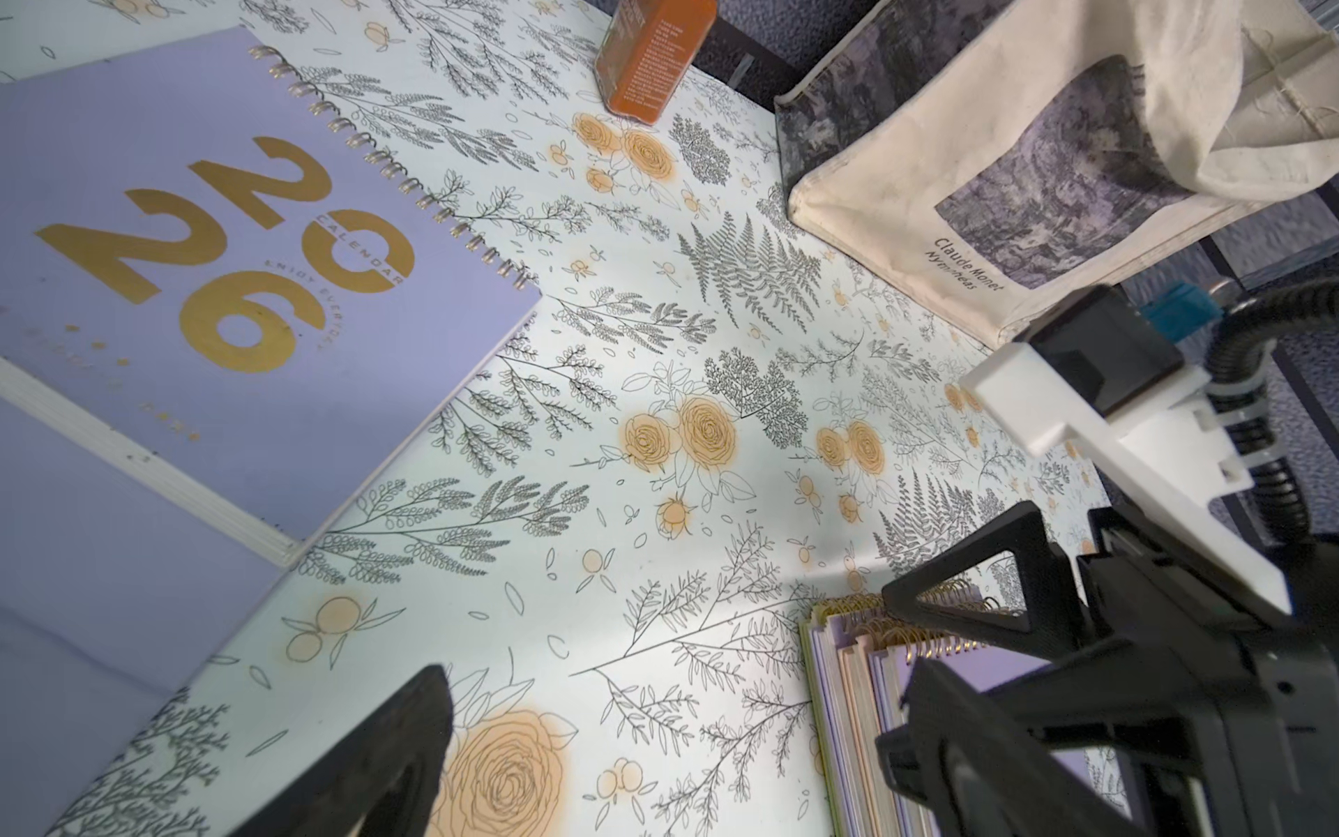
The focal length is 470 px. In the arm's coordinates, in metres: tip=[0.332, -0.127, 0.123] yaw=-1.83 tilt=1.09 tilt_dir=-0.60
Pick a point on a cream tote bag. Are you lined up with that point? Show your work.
Cream tote bag: pixel (1015, 182)
Going straight down, the gripper lands at: (522, 691)
Error right in the picture ≈ 0.298 m
Error up in the picture ≈ 0.329 m
Picture right, in the arm's axes = (cos(yaw), sin(yaw)) = (cos(-1.83), sin(-1.83)) = (-0.256, -0.967)
Picture up, in the arm's axes = (-sin(yaw), cos(yaw)) = (0.967, -0.256)
Move = error right · picture right + error up · picture up = 0.298 · (-0.256, -0.967) + 0.329 · (0.967, -0.256) = (0.242, -0.372) m
Goal = tip + move = (0.332, -0.127) + (0.242, -0.372) = (0.574, -0.499) m
Length of the move = √(0.242² + (-0.372)²) = 0.444 m
Lined up (within 0.02 m)? 0.444 ≥ 0.02, so no
